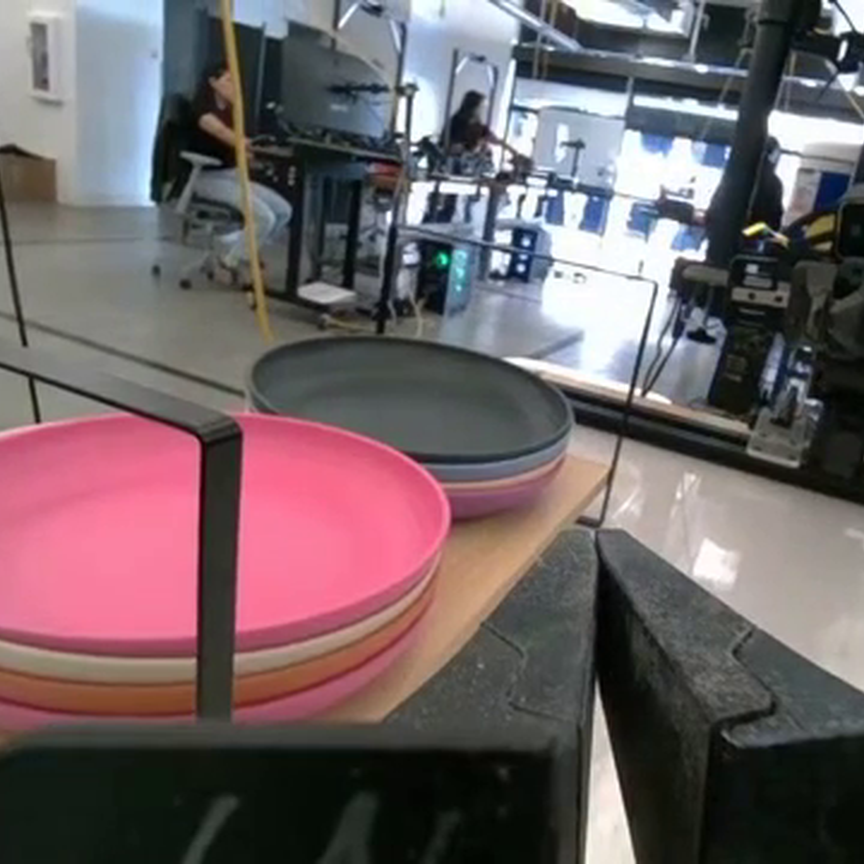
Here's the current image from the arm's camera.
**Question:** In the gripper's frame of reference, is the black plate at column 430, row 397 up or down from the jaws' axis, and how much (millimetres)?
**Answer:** down by 93 mm

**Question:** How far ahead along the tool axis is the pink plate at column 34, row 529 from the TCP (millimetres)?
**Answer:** approx. 150 mm

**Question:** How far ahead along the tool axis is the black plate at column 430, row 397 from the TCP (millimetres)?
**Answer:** approx. 392 mm

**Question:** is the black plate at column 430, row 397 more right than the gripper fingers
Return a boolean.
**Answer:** false

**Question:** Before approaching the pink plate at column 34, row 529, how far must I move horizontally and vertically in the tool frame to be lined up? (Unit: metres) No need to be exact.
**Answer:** left by 0.19 m / down by 0.07 m

